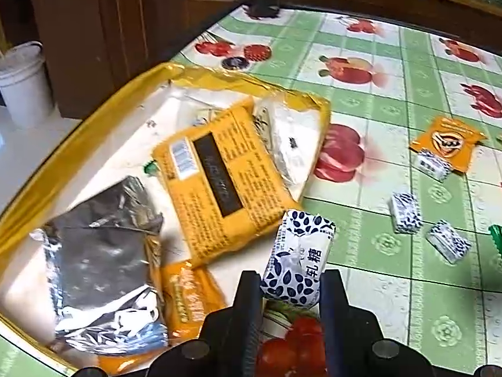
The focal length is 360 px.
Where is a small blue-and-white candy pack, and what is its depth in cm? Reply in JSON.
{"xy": [301, 258], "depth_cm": 12.5}
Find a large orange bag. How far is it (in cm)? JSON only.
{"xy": [222, 185], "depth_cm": 22.1}
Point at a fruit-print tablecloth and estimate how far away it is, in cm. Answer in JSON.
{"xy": [423, 330], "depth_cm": 21.4}
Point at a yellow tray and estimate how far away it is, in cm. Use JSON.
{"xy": [16, 208], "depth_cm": 20.4}
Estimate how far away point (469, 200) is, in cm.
30.7
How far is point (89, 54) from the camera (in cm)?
133.2
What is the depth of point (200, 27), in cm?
54.5
